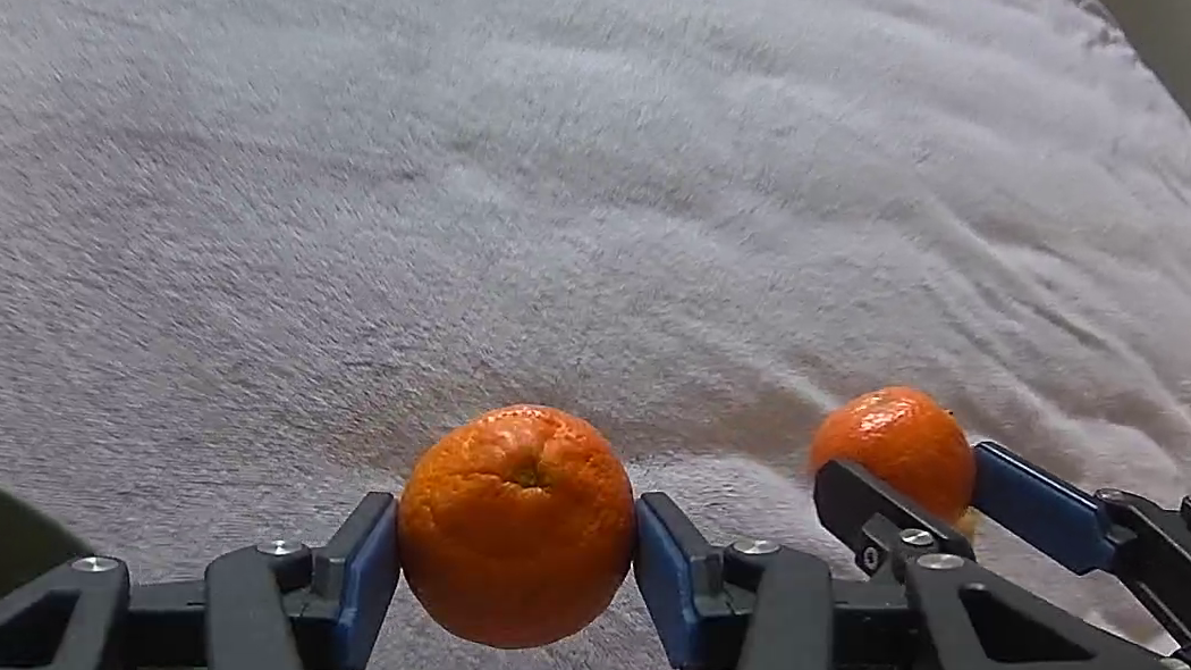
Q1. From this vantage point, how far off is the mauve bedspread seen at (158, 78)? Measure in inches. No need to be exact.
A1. 13 inches.

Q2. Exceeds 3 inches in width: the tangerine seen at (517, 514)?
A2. No.

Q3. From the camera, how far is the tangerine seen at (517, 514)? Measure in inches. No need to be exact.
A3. 5 inches.

